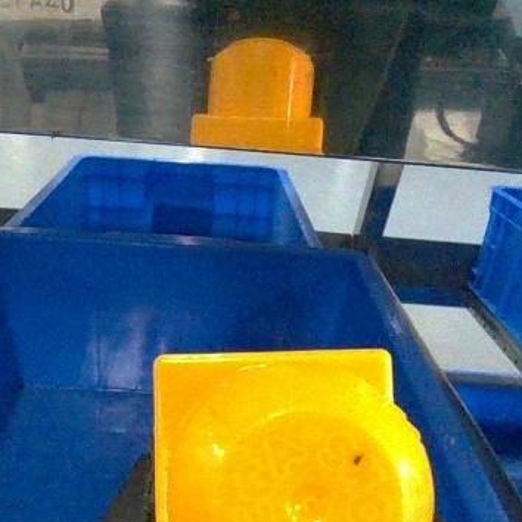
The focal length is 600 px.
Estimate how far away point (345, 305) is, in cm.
54.3
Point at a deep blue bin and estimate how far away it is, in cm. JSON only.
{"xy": [14, 420], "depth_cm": 57.7}
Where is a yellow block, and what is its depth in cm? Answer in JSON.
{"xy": [307, 465], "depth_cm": 6.6}
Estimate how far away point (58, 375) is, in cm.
61.1
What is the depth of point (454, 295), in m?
0.991
